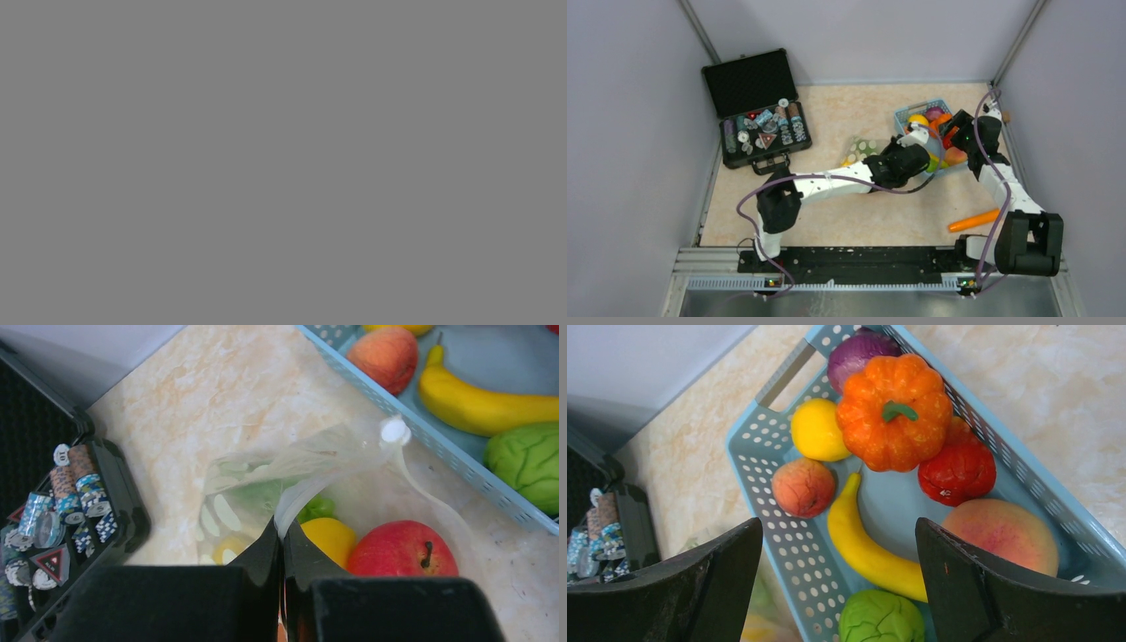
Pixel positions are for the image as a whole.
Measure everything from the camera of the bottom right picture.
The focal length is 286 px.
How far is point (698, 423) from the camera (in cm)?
50.2
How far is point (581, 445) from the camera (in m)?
0.534
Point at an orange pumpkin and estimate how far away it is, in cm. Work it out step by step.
Location: (894, 411)
Edges: (844, 443), (942, 382)
Apparent size = sqrt((942 - 844)^2 + (443 - 382)^2) = 115 px
Real size ≈ 7.5 cm
Distance = focal length * real size / apparent size = 286 * 7.5 / 115 = 18.7 cm
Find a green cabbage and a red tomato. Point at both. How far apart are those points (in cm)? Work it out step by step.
Green cabbage: at (882, 619), depth ≈ 21.6 cm
Red tomato: at (957, 472), depth ≈ 20.4 cm
Difference in the image plane ≈ 12.3 cm
Depth difference = 21.6 - 20.4 = 1.2 cm
Distance = sqrt(difference in the image plane^2 + depth difference^2) = sqrt(12.3^2 + 1.2^2) = 12.4 cm
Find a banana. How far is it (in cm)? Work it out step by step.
Location: (864, 546)
Edges: (838, 496), (904, 596)
Apparent size = sqrt((904 - 838)^2 + (596 - 496)^2) = 120 px
Real size ≈ 11.4 cm
Distance = focal length * real size / apparent size = 286 * 11.4 / 120 = 27.2 cm
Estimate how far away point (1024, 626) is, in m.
0.061
